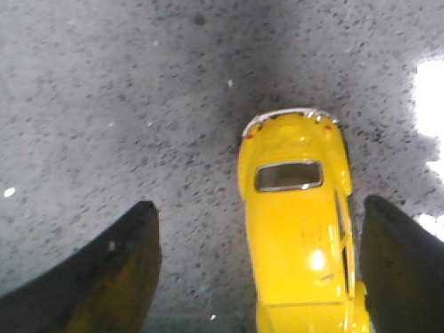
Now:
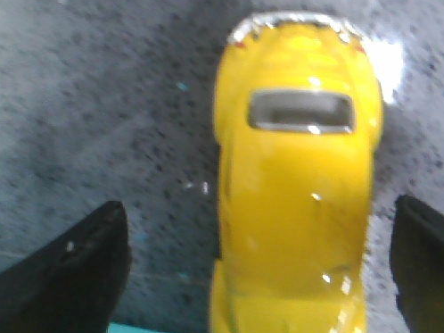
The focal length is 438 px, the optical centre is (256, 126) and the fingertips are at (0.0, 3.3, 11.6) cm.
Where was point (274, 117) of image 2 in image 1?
[272, 183]
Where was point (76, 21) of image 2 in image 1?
[142, 150]
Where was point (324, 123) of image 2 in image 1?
[304, 182]
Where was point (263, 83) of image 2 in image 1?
[264, 160]
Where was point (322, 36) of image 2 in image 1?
[302, 122]
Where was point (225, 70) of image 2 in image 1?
[242, 156]
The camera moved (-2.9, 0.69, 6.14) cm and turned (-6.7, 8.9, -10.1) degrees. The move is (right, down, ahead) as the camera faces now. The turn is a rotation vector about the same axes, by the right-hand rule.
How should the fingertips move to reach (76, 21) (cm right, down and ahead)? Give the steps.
Match in image 1: (142, 150)
Lens distortion: small
Without the rotation = (142, 150) rotated by (6.7, -8.9, 10.1) degrees = (67, 71)
Shift in y = 71 - 21 = 50 px
Pixels from centre = 71 - 126 = -55 px
Depth = (focal length × move down - pixels from centre × move ahead) / shift = (438 × 0.69 - (-55) × 6.14) / 50 = (302.22 - (-337.7)) / 50 = 639.92 / 50 = 12.8 cm
Right of the camera = (x - centre x) × depth / focal length = (76 - 256) × 12.8 / 438 = -5.3 cm
Down from the camera = (y - centre y) × depth / focal length = (21 - 126) × 12.8 / 438 = -3.1 cm
Offset = (right, down, depth) - fingertips = (-5.3, -3.1, 12.8) - (0.0, 3.3, 11.6) = (-5.3, -6.4, 1.2) cm
Is that point where the fingertips would close? no
